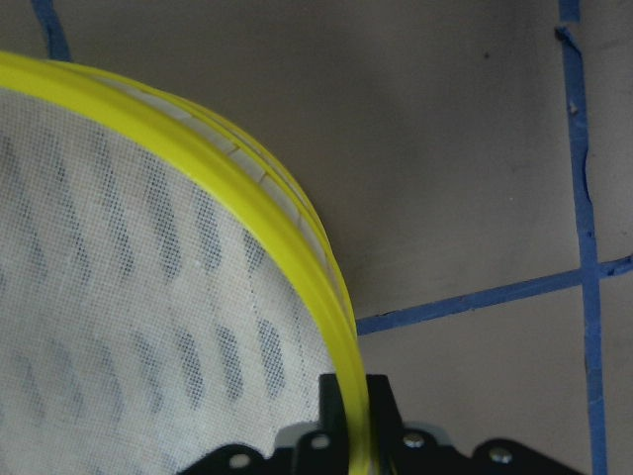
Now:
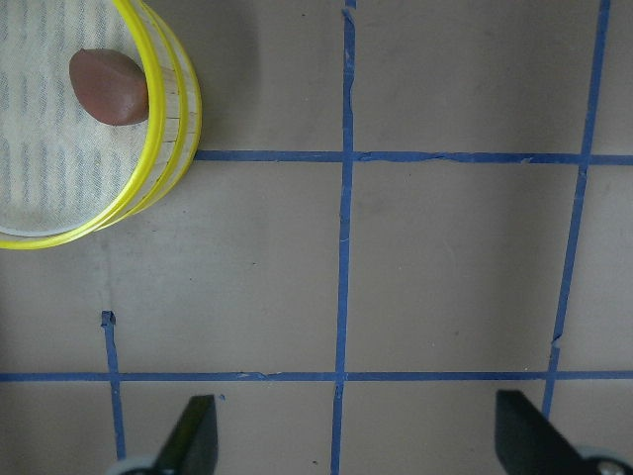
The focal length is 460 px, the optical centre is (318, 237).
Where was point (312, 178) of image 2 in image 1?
[533, 322]
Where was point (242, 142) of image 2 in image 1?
[410, 294]
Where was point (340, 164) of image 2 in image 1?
[578, 289]
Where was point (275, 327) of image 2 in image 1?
out of view
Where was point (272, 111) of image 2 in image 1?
[454, 232]
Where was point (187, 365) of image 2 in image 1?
out of view
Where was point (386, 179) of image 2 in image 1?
out of view
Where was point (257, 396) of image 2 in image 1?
out of view
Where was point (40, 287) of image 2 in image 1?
out of view
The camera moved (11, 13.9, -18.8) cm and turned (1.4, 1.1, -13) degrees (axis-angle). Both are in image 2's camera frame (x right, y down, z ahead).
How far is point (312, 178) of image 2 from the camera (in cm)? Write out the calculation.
Match in image 1: (533, 322)
Lens distortion: small
With the camera's turn undone = (533, 322) rotated by (-1.4, -1.1, 13) degrees = (498, 378)
Disparity in y = 378 − 178 = 200 px
Pixels from centre = 378 − 237 = 141 px
Depth = (focal length × move down − pixels from centre × move ahead) ÷ disparity = (460 × 13.9 − 141 × (-18.8)) ÷ 200 = (6394 − (-2650.8)) ÷ 200 = 9044.8 ÷ 200 = 45.2 cm
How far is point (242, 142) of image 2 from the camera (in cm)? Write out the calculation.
Match in image 1: (410, 294)
Lens distortion: small
With the camera's turn undone = (410, 294) rotated by (-1.4, -1.1, 13) degrees = (385, 323)
Disparity in y = 323 − 142 = 181 px
Pixels from centre = 323 − 237 = 86 px
Depth = (focal length × move down − pixels from centre × move ahead) ÷ disparity = (460 × 13.9 − 86 × (-18.8)) ÷ 181 = (6394 − (-1616.8)) ÷ 181 = 8010.8 ÷ 181 = 44.3 cm
